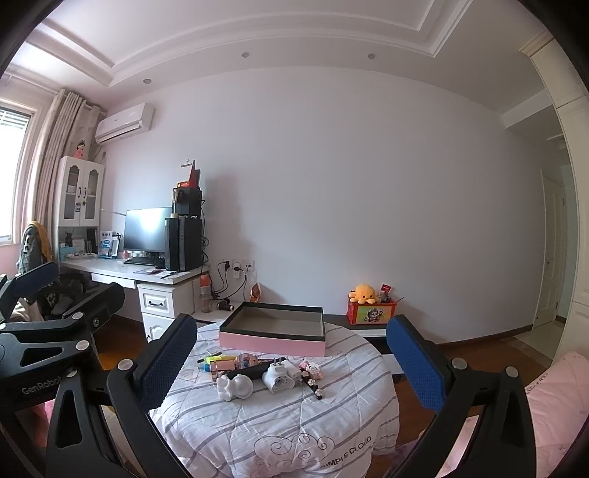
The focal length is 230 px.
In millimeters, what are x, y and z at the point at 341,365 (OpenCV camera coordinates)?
(121, 268, 479)

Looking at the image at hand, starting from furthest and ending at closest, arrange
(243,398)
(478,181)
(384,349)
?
(478,181), (384,349), (243,398)

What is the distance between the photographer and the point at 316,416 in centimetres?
30.9

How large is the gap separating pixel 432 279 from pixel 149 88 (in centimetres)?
334.1

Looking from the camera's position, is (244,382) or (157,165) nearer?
(244,382)

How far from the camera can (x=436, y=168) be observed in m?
1.531

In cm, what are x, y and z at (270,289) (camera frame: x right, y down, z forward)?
(-14.4, 28.1, 168.9)

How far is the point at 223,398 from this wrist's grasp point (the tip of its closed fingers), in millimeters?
330

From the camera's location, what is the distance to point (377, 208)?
1596 mm

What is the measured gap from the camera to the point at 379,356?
512 mm

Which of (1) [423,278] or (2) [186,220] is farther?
(1) [423,278]

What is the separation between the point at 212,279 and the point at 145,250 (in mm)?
624

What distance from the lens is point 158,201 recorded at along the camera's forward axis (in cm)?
172.6

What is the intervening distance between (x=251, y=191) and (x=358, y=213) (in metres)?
0.813

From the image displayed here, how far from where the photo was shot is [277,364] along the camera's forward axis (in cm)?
41.0

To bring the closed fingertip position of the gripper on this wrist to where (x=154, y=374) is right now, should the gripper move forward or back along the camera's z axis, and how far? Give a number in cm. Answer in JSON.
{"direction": "back", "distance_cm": 6.2}

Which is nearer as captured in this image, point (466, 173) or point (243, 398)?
point (243, 398)

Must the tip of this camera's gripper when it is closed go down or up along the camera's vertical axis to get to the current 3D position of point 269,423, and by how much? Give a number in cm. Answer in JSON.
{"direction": "down", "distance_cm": 24.0}

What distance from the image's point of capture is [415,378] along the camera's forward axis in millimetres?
77

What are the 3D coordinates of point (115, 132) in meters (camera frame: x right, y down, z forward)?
(-1.841, -1.263, 1.616)

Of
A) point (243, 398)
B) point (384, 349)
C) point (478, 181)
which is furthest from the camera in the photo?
point (478, 181)

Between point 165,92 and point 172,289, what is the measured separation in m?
2.053

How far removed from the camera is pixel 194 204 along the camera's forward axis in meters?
1.501

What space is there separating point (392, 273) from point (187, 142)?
79.75 inches

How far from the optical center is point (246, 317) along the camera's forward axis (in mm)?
761

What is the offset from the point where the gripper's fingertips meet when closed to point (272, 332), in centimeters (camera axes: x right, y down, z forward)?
(-5.2, 20.5, 52.6)

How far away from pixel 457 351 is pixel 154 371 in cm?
233.2
